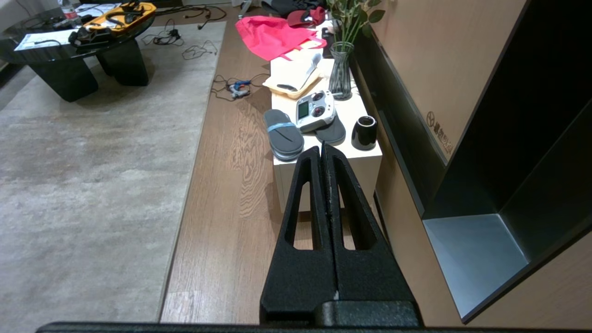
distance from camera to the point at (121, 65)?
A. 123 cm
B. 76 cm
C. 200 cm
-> C
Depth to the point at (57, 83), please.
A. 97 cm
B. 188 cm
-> B
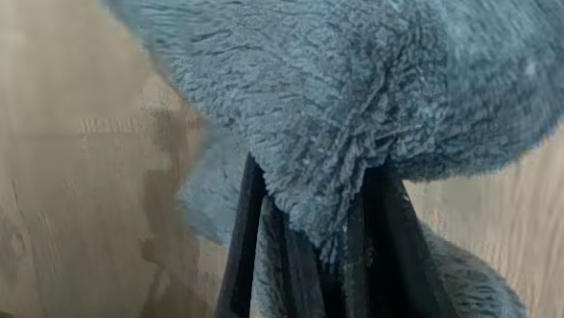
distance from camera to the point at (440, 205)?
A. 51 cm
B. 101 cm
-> A
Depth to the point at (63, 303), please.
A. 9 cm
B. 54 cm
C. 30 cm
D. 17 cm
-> B
